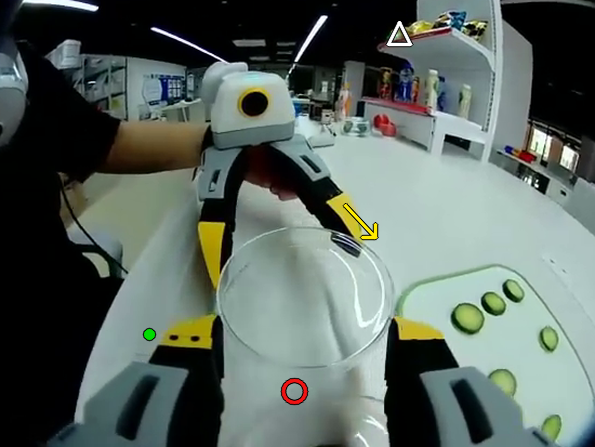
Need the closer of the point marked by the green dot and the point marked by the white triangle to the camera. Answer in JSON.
{"value": "point marked by the green dot"}
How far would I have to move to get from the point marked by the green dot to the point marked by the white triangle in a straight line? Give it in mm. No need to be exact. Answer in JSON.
{"value_mm": 1524}
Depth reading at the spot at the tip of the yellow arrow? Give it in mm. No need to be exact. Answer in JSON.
{"value_mm": 263}
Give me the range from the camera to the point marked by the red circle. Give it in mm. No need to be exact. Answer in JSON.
{"value_mm": 116}
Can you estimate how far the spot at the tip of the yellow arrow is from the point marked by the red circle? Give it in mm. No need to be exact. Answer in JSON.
{"value_mm": 197}
